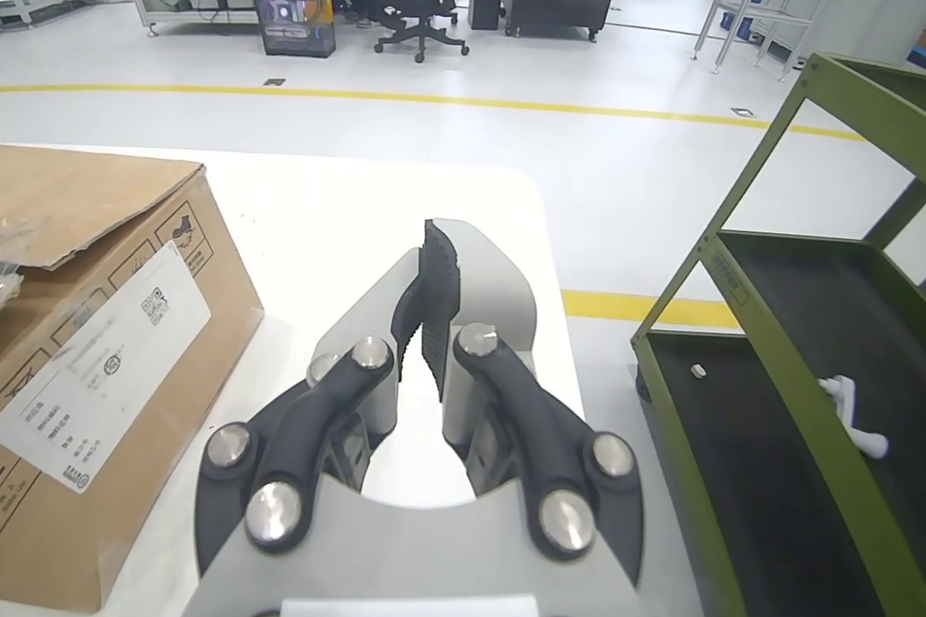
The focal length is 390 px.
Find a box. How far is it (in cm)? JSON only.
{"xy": [87, 342], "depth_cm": 19.7}
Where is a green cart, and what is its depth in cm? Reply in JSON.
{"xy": [775, 325], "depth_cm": 55.8}
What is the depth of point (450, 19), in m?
3.292
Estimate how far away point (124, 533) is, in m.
0.232
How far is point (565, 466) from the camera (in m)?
0.063
